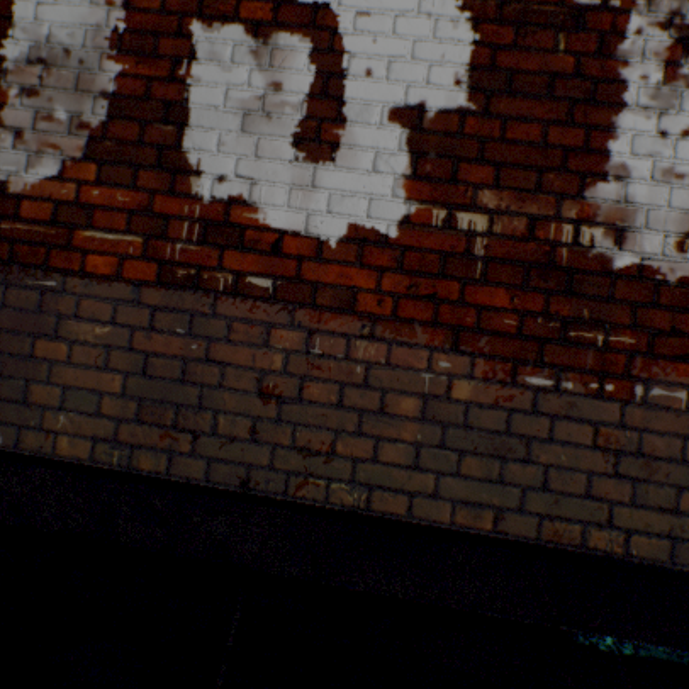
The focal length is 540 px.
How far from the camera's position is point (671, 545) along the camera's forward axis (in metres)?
2.15

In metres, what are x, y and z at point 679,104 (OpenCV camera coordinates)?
(1.26, -0.91, 2.04)

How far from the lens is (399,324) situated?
2.11 meters

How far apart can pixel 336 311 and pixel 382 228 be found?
369 millimetres

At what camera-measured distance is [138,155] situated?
81.7 inches

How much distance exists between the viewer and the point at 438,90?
2043 mm

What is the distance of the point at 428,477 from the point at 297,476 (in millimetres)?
495

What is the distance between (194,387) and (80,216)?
84cm

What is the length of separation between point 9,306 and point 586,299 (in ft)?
7.44

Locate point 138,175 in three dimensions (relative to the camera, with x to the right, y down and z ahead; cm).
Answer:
(-83, -69, 208)

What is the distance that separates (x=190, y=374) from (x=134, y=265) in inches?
19.3

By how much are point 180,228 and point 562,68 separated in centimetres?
161

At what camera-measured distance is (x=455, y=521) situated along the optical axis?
2.15m

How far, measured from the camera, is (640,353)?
2.10 metres

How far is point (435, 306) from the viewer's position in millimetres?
2101

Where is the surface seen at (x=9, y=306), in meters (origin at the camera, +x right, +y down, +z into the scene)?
(-1.37, -0.16, 2.13)

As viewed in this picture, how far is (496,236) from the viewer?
2.08 m

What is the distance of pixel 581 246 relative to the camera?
2.08 meters
